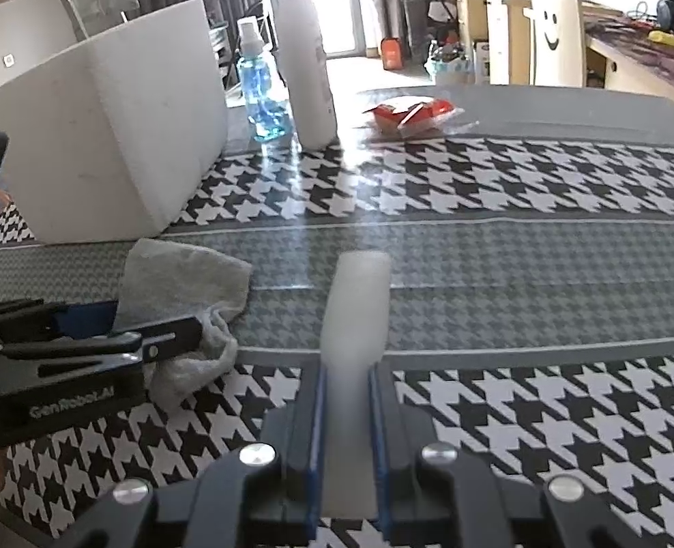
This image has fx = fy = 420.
Query: Tell me how far into the scene the point at (x=50, y=41) sits, measured from the camera. Use mm. Number only.
Result: 2239
Query: How far off is the point at (x=589, y=138) from whoever took this picture? Use mm. Number only.
Result: 332
Query: How much distance separates the camera from the point at (x=411, y=445)? Use mm. Number only.
Result: 80
Query: Tell me if the point at (x=215, y=424) is beyond 90 millimetres from the camera.
Result: Yep.
